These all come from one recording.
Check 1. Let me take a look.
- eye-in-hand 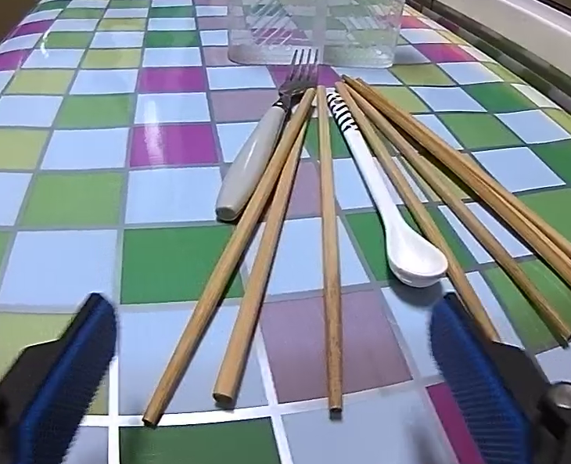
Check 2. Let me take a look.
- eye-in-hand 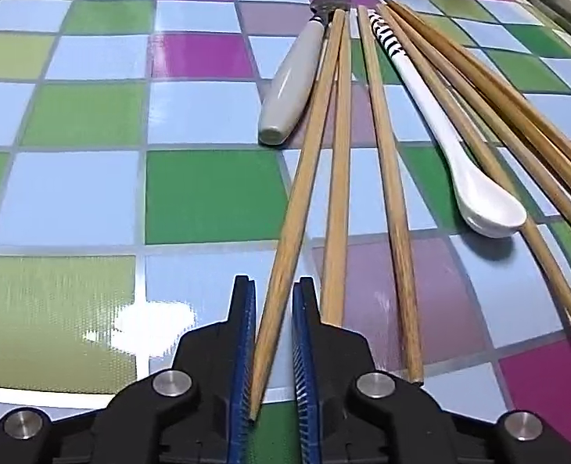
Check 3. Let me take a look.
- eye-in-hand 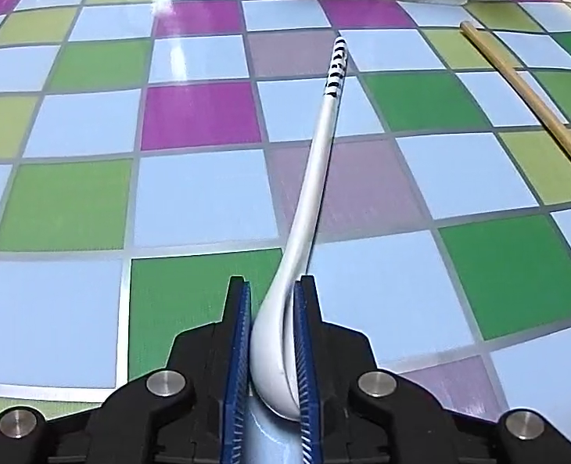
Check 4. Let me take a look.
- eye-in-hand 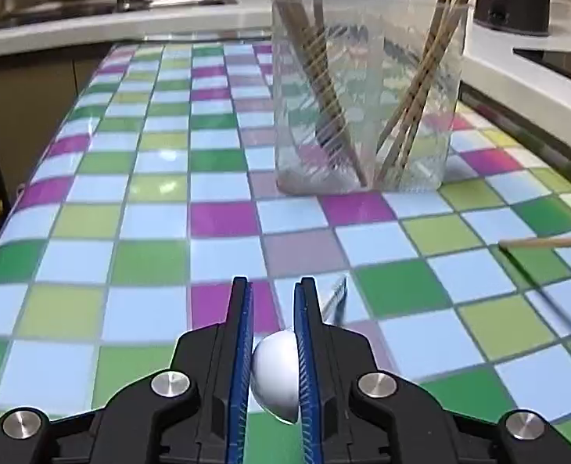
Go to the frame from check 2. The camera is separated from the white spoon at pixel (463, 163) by 178 millimeters.
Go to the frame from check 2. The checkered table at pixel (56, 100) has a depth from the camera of 181 millimeters.
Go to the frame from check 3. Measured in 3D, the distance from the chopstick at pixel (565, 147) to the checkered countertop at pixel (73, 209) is 209 millimeters.
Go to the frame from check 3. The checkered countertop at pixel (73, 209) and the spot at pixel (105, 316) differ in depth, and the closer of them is the spot at pixel (105, 316).
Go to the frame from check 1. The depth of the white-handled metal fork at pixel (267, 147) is 252 millimeters.
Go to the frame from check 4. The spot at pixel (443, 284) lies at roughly 291 millimeters from the camera.
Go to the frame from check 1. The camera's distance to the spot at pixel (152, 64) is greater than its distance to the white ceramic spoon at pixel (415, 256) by 163 millimeters.
